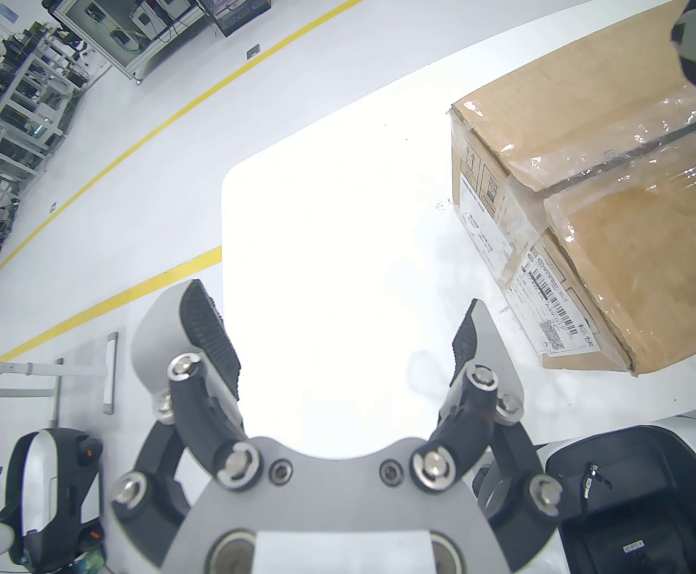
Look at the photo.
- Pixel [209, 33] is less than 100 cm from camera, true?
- No
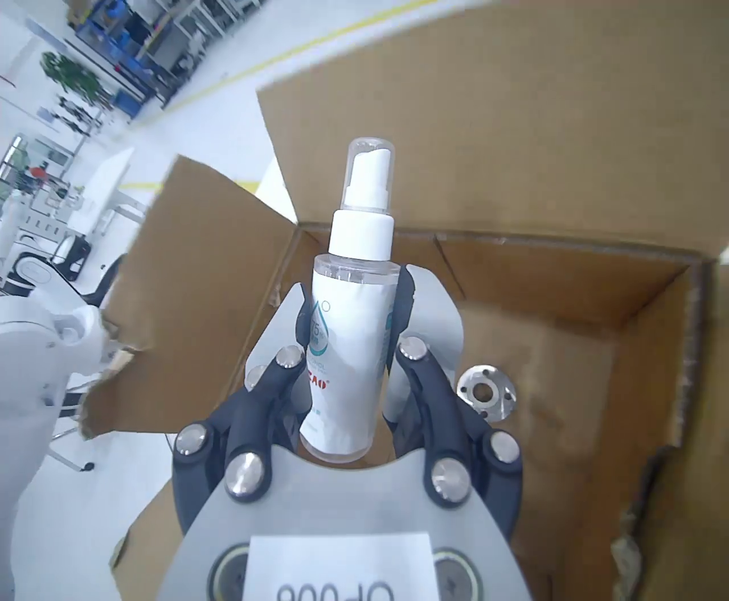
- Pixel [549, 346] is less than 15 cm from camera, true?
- No
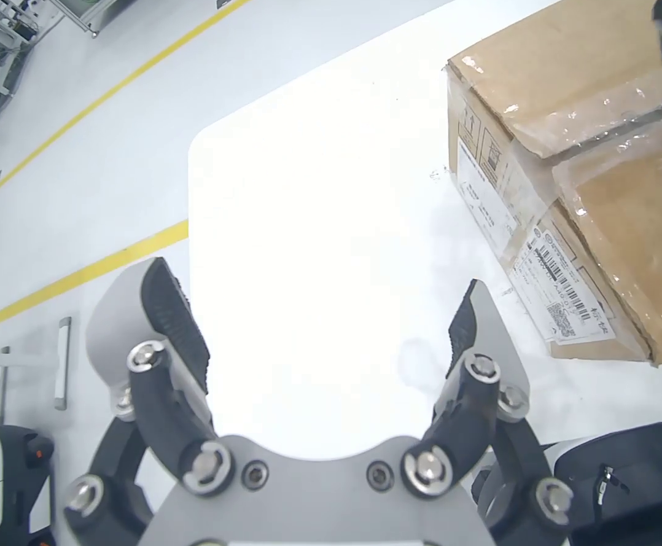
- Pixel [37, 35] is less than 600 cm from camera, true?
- Yes
